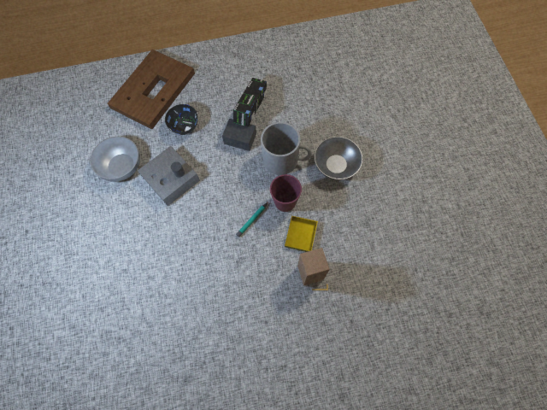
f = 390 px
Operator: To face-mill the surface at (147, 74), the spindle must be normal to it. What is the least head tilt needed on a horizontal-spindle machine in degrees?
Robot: Around 90 deg
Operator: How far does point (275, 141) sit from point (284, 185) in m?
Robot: Around 0.13 meters
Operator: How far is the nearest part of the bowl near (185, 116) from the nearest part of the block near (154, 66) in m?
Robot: Around 0.03 meters
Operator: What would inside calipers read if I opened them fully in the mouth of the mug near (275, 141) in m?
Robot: Around 0.08 meters
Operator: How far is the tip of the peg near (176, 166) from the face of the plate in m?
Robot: Around 0.03 meters
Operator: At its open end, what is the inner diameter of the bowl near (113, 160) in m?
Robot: Around 0.11 meters
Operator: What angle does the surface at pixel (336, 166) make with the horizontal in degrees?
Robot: Around 0 deg
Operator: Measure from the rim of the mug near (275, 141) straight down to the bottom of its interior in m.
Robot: Around 0.10 meters
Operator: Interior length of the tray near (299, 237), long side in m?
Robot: Around 0.07 meters
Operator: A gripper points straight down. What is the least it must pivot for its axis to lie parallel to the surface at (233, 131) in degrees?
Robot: Around 90 deg
